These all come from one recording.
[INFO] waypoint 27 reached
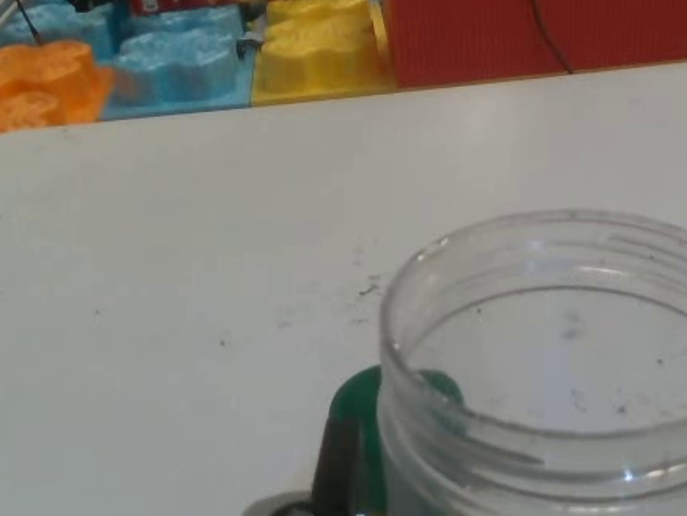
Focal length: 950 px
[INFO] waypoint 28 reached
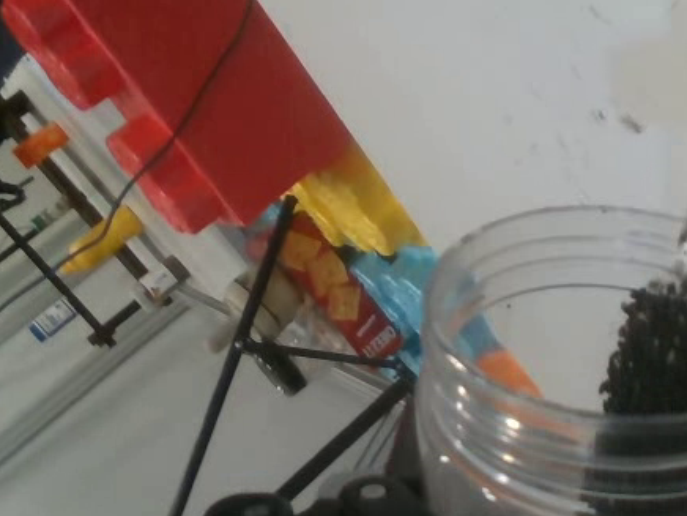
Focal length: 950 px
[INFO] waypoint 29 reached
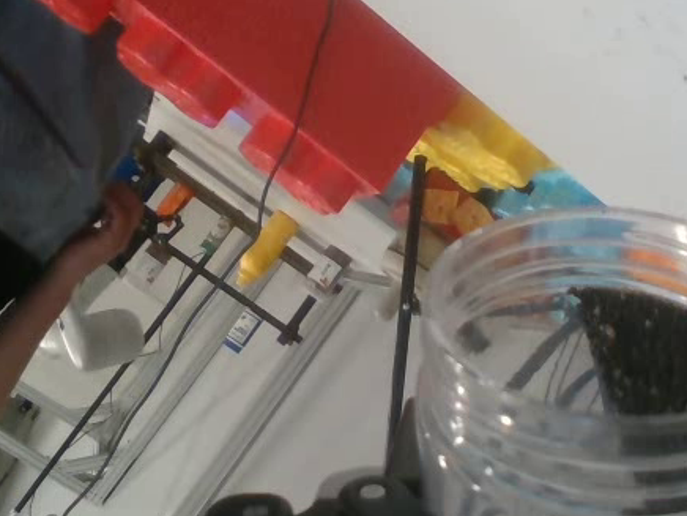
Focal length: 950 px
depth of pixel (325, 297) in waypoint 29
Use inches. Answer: 78.3
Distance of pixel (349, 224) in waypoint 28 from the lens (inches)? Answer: 39.9
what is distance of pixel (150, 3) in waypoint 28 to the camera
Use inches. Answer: 33.1
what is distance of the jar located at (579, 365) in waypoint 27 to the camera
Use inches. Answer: 7.1
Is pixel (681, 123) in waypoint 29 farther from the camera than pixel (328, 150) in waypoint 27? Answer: No.
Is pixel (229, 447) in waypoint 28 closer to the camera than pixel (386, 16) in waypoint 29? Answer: No.
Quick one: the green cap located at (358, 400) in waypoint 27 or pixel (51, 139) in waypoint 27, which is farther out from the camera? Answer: pixel (51, 139) in waypoint 27
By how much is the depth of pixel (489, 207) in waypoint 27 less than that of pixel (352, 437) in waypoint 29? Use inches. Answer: 68.9
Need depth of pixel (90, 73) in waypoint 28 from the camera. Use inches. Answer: 33.4
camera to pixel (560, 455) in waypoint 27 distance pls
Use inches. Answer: 4.9
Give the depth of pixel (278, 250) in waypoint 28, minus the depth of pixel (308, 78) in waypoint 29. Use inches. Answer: 8.0
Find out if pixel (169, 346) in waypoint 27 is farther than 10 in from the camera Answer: Yes.
